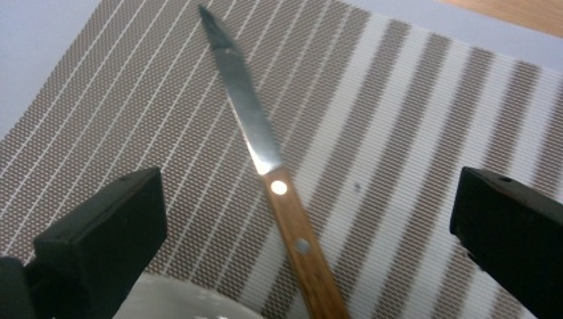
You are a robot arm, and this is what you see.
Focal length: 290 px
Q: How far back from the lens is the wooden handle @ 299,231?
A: approx. 5.3 inches
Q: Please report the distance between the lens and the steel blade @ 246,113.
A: approx. 6.0 inches
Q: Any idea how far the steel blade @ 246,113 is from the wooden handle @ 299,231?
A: approx. 2.6 inches
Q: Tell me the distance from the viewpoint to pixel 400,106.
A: approx. 5.8 inches
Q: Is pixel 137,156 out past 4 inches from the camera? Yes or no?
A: yes
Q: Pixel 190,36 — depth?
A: approx. 6.5 inches
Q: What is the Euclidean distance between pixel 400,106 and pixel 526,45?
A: approx. 3.0 inches
